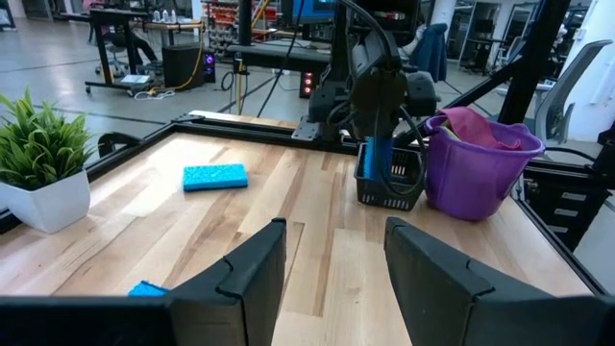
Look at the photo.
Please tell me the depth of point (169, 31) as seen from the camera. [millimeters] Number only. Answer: 4269
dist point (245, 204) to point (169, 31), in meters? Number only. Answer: 4.675
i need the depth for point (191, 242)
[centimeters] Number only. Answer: 39.9
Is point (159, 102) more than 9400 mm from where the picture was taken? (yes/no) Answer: No
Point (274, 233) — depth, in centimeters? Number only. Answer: 9.1
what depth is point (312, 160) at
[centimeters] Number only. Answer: 65.8
